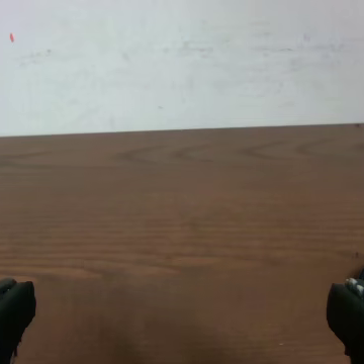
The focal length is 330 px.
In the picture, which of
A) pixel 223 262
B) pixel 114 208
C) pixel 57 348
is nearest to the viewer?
pixel 57 348

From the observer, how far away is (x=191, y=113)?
23.16 inches

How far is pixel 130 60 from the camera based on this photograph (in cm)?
53.5

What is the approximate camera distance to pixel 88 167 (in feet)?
1.62

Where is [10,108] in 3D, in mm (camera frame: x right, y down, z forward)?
(-292, -125, 559)

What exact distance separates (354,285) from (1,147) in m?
0.59

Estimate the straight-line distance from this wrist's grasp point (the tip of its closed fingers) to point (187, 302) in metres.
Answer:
0.21

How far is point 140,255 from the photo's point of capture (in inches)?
13.29

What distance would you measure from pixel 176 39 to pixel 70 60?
0.17 m

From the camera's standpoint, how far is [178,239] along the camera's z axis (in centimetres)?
35.7

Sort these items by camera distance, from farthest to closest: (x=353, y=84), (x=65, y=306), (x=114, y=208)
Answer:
(x=353, y=84) → (x=114, y=208) → (x=65, y=306)

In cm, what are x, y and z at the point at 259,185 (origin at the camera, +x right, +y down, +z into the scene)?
(10.5, 0.5, 44.8)

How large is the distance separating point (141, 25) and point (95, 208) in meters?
0.30

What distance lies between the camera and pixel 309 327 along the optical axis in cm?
26.5

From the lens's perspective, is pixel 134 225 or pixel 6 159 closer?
pixel 134 225

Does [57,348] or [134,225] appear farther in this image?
[134,225]

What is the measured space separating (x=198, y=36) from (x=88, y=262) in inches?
15.34

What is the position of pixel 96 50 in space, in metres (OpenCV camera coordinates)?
(-0.136, -0.211, 0.524)

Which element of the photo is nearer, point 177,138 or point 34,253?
point 34,253

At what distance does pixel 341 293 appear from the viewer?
0.10m

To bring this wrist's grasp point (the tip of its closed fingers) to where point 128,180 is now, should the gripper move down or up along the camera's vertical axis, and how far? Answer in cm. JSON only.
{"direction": "up", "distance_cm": 3.6}

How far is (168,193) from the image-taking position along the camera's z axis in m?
0.43

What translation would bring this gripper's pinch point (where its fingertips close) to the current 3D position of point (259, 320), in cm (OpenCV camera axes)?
(6.5, 8.2, 17.6)

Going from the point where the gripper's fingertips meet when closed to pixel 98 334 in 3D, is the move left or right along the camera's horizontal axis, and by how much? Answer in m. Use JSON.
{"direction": "left", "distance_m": 0.066}

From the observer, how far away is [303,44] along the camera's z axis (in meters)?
0.55

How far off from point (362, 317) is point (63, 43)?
55.2 centimetres

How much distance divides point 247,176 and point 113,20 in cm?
31.4
